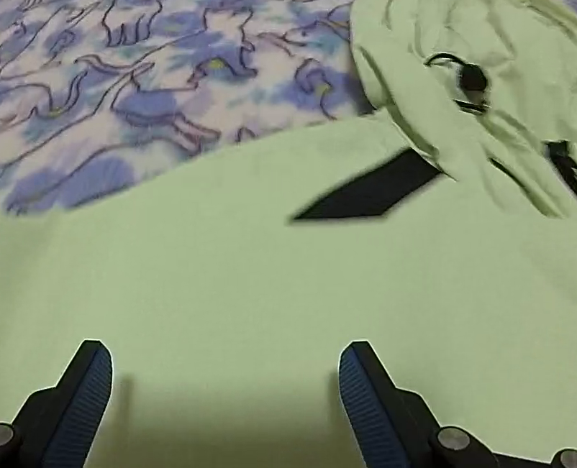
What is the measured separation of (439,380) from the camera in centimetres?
14.3

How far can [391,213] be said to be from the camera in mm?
183

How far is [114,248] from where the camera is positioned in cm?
18.1

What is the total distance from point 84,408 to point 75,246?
112mm

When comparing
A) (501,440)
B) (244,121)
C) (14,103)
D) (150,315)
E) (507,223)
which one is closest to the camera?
(501,440)

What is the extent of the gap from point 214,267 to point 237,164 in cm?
5.6

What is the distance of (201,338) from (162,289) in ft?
0.09

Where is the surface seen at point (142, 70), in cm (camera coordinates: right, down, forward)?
(-9.7, -11.3, 27.8)

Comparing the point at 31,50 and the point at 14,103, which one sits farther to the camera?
the point at 31,50

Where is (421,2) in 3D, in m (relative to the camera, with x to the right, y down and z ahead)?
(0.102, -0.167, 0.283)

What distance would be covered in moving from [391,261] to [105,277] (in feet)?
0.38

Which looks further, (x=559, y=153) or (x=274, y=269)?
(x=559, y=153)

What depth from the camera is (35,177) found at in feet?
0.74

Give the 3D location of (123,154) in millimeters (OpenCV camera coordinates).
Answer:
(-90, -45, 230)

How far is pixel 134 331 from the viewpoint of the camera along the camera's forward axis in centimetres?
15.5

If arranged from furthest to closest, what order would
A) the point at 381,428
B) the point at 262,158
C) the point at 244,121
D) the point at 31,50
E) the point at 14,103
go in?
the point at 31,50
the point at 14,103
the point at 244,121
the point at 262,158
the point at 381,428

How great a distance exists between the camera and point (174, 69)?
27.4cm

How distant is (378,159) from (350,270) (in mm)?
62

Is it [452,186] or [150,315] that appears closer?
[150,315]

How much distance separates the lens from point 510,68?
0.768ft

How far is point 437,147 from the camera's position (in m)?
0.20

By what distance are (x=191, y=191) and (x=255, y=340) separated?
80 mm

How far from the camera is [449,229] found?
0.584 feet
